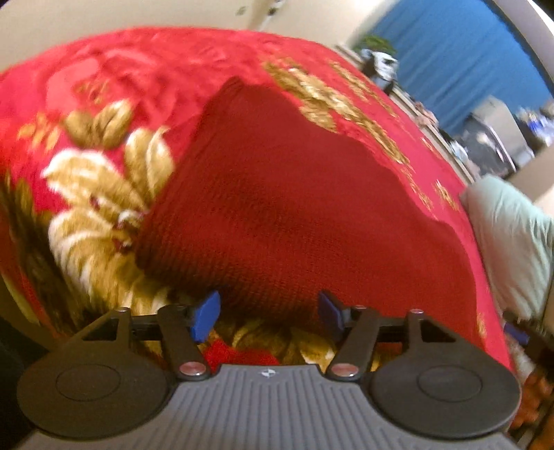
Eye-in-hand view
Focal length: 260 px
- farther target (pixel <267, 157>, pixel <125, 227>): Pixel <267, 157>.
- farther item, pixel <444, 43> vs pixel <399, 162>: Pixel <444, 43>.
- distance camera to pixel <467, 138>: 181 cm.
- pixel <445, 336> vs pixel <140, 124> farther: Pixel <140, 124>.
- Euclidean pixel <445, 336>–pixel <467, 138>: 269 cm.
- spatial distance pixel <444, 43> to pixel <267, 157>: 288 cm.
